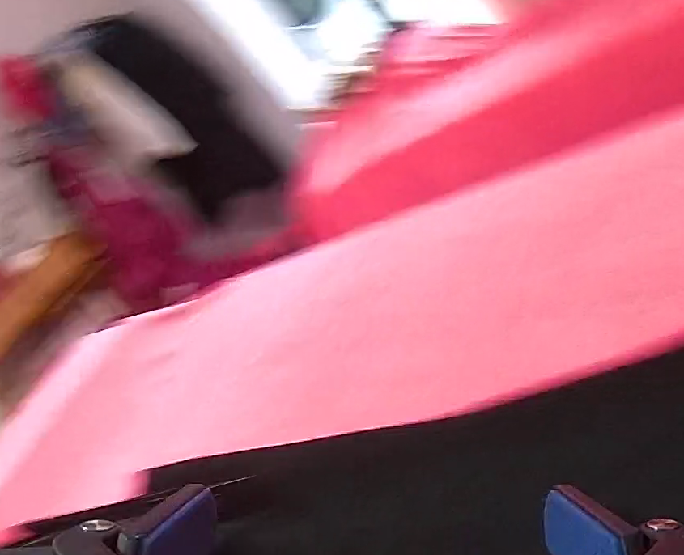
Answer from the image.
1. What distance separates the surface at x=301, y=215 from the black pants located at x=609, y=437?
1140 mm
2. From where this photo was taken, how far away is the wooden shelf located at x=19, y=307?
1718 mm
3. depth of the black pants located at x=609, y=437
176 mm
4. Tell me the distance from the viewpoint to the surface at x=454, y=35.
1248 mm
5. Quick one: depth of the surface at x=337, y=2?
2601 mm
